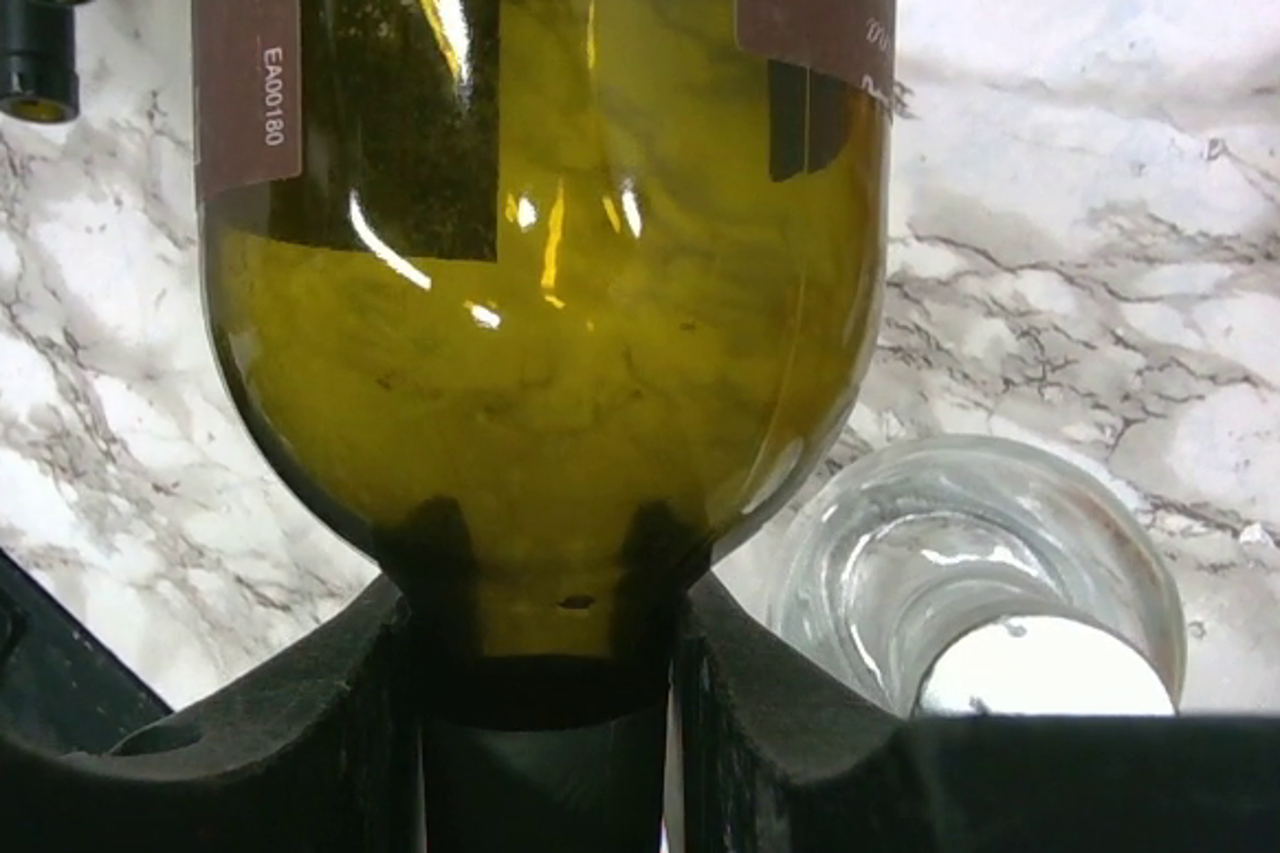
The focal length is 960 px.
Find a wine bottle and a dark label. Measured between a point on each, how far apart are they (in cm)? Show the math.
Wine bottle: pixel (539, 176), depth ≈ 8.2 cm
Dark label: pixel (249, 130), depth ≈ 9.1 cm
Gap across the image ≈ 2.9 cm
Depth gap = 9.1 - 8.2 = 0.9 cm
Total distance = √(gap across the image² + depth gap²) = √(2.9² + 0.9²) = 3.0 cm
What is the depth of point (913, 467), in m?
0.22
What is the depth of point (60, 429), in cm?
44.6
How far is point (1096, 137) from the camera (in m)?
0.34
